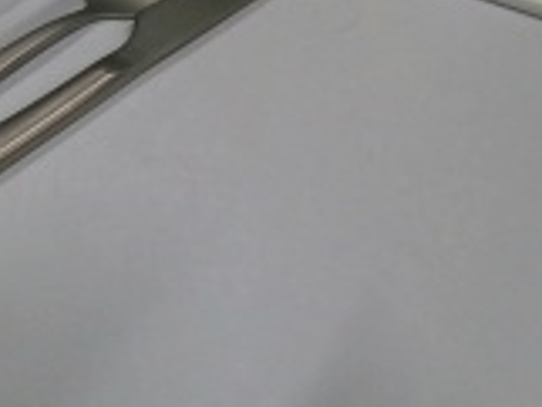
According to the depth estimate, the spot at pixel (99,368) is 16.4 centimeters from the camera.
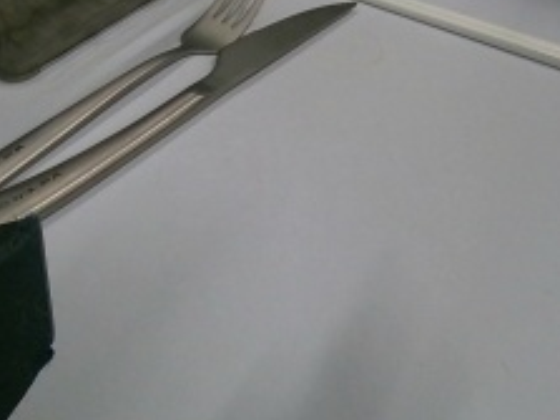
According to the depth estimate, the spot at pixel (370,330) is 17.8 centimeters from the camera.
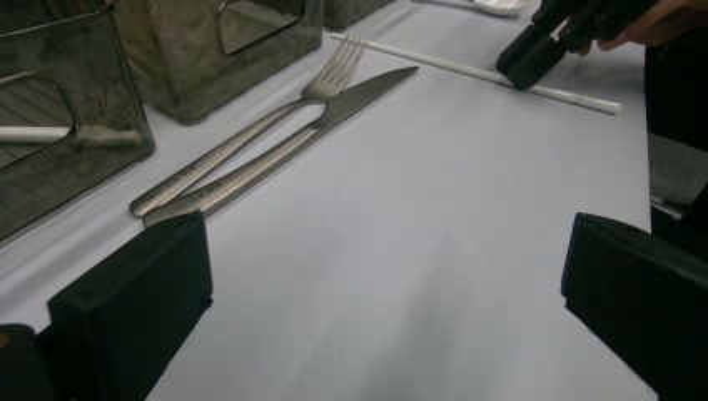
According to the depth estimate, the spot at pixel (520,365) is 14.8 centimeters from the camera.
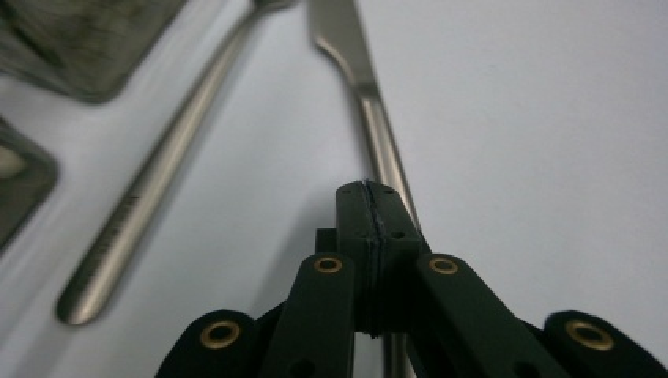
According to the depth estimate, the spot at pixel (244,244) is 10.8 centimeters from the camera.
